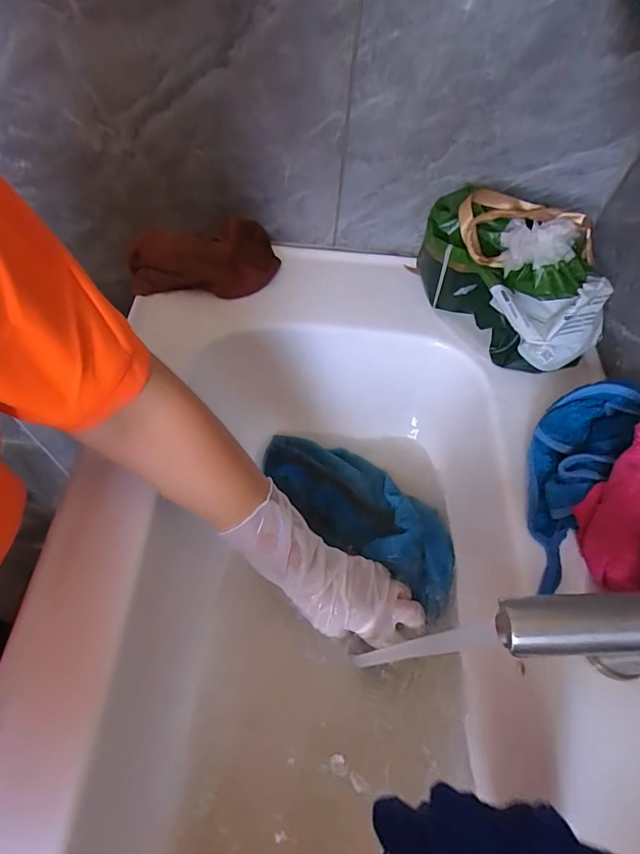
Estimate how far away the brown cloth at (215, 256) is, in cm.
49.0
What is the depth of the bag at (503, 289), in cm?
44.5
